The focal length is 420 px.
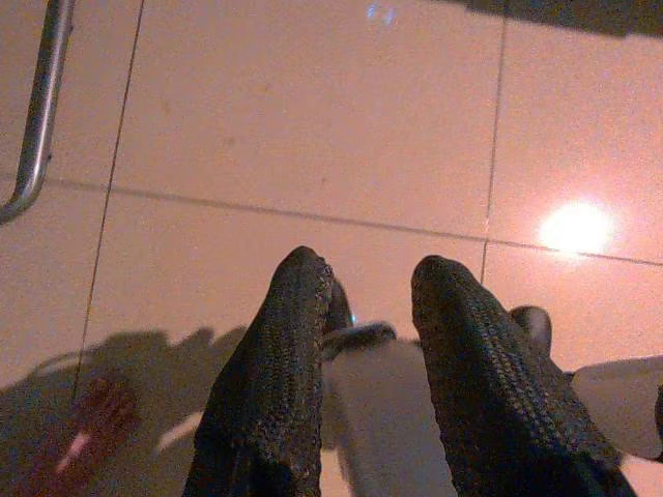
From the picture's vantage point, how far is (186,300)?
0.577 metres

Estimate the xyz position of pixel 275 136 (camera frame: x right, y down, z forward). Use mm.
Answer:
(-86, -160, 595)

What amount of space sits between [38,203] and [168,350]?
0.269 meters

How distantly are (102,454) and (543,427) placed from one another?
2.101 feet

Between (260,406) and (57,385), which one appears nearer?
(260,406)

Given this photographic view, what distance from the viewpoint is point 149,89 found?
586 mm

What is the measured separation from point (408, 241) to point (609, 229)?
0.313 metres

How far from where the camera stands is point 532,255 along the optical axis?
0.619m

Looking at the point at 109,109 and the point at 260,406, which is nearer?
the point at 260,406

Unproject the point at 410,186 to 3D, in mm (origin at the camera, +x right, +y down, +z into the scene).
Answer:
(110, -89, 608)

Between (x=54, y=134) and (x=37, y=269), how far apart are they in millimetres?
188

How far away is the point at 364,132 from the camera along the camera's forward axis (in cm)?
60.5

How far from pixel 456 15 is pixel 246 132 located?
0.366 meters

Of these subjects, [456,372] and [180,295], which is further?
[180,295]

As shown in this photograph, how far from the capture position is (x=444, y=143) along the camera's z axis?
61.6 cm

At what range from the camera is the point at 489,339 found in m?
0.068

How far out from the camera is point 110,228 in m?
0.576

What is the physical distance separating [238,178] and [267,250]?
11.0cm

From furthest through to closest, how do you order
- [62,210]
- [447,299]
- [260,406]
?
1. [62,210]
2. [447,299]
3. [260,406]

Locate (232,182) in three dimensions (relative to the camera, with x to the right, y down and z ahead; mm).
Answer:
(-145, -92, 589)

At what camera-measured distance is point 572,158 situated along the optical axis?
2.072ft

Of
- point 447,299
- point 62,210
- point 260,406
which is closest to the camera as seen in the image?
point 260,406

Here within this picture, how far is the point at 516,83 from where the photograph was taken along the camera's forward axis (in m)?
0.631
